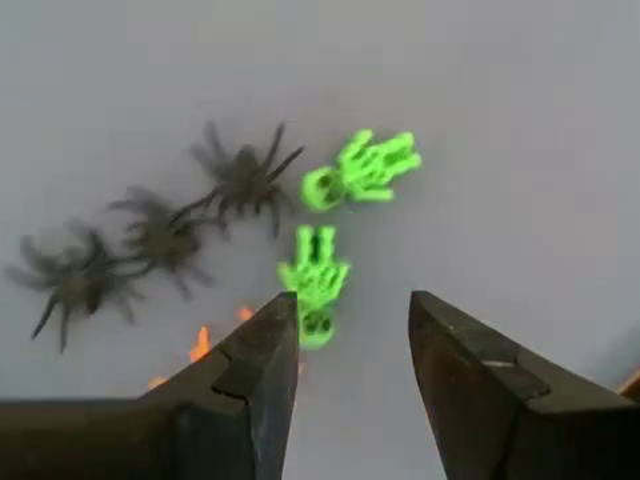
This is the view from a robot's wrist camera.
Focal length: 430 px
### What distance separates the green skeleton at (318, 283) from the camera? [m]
0.124 m.

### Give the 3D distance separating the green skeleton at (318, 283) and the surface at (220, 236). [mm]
31 mm.

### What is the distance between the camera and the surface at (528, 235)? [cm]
14.1 cm.

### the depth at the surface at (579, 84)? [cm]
13.7 cm.

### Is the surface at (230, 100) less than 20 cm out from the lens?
Yes.

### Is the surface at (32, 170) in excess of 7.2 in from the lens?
No.

